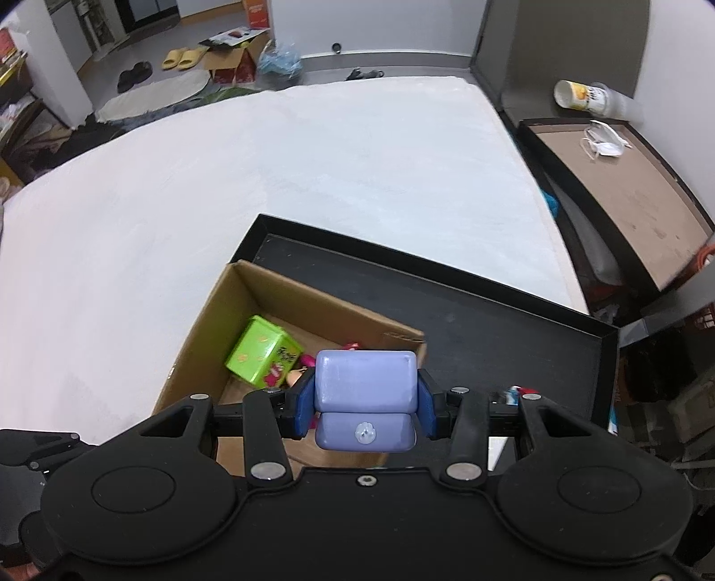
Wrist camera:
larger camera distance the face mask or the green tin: The face mask.
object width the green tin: 5 cm.
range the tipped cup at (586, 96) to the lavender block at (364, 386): 72 cm.
